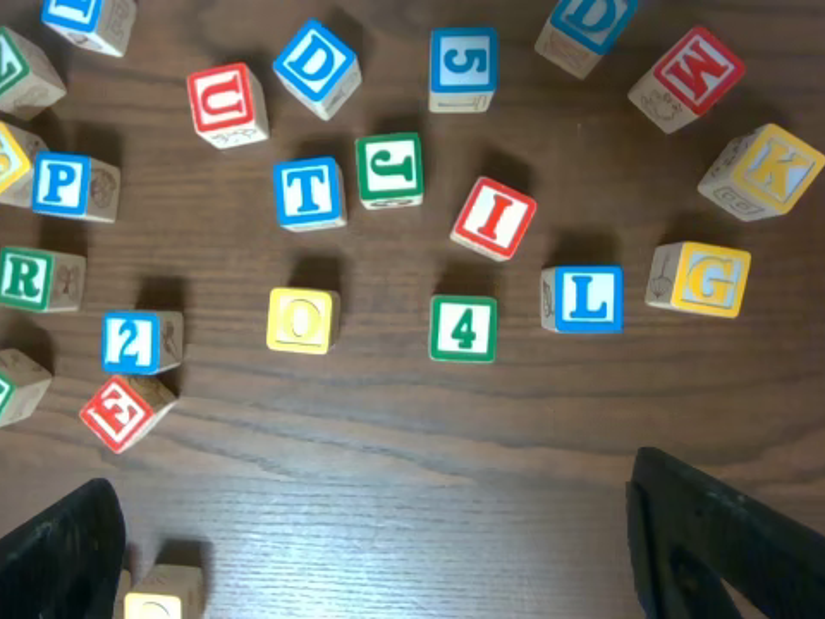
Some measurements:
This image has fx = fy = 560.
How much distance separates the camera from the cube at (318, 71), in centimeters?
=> I'd estimate 26.5 cm.
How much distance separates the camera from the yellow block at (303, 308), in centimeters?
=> I'd estimate 26.9 cm.
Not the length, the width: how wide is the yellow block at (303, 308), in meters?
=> Probably around 0.032 m.
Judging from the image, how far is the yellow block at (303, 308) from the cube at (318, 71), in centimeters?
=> Straight line: 11.3 cm.
